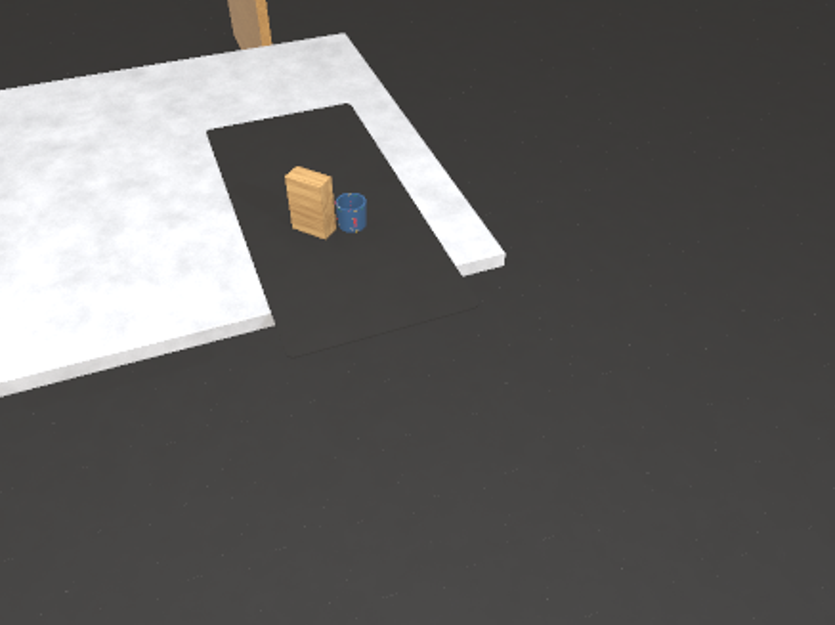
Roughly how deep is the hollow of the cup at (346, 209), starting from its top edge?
0.04m.
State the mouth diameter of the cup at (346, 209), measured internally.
0.04m.
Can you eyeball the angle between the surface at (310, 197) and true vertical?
0 degrees.
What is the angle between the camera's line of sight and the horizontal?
44 degrees.
